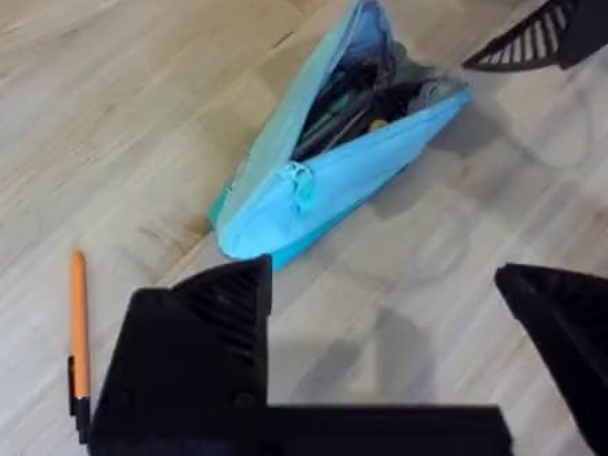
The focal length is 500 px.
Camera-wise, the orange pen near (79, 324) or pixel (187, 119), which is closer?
The orange pen near (79, 324).
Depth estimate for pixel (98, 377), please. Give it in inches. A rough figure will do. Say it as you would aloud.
Fifteen inches.
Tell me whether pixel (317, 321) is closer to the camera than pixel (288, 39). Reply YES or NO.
YES.
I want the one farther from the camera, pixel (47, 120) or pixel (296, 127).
Pixel (47, 120).
